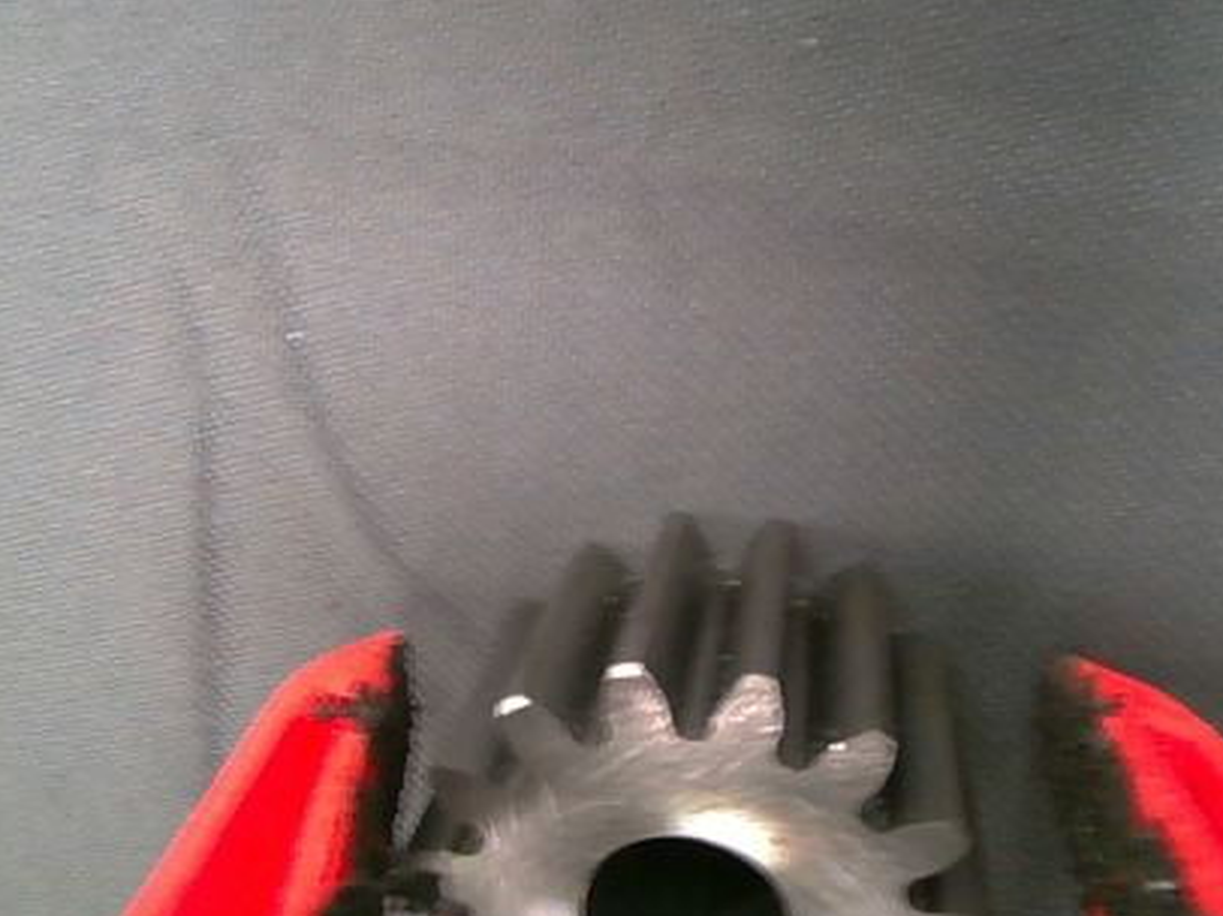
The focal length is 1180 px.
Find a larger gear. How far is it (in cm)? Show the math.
Pixel: (700, 833)
Edges: (429, 821), (965, 821)
Size in the image = 965 - 429 = 536 px
Actual size ≈ 3.6 cm
Depth = focal length · actual size / size in the image = 1180 · 3.6 / 536 = 7.9 cm
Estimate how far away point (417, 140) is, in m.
0.096
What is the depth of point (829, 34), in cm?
8.8
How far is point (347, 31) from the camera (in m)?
0.094
